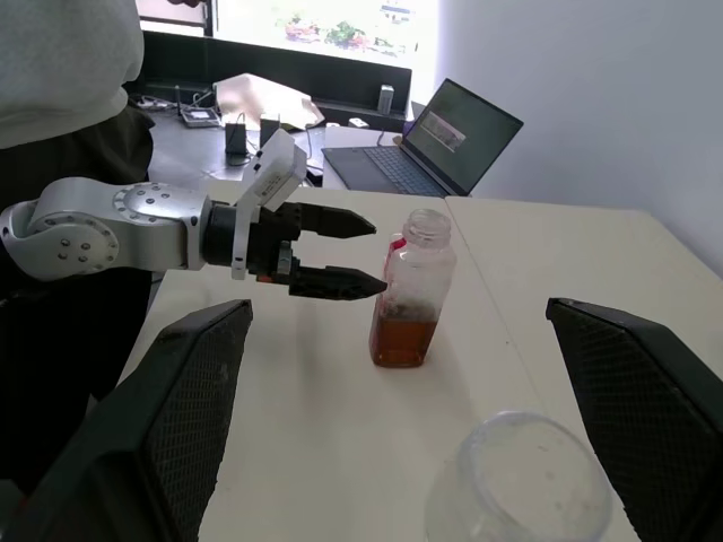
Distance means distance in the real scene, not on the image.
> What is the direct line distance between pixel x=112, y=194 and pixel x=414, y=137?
The distance is about 90.6 centimeters.
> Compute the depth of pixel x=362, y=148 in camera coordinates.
About 111.0 centimeters from the camera.
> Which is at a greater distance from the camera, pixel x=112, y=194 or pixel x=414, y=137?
Pixel x=414, y=137 is farther.
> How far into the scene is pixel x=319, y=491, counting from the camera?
About 32.5 centimeters.
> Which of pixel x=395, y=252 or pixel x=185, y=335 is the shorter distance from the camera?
Pixel x=185, y=335 is nearer.
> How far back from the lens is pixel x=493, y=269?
Roughly 58.0 centimeters.
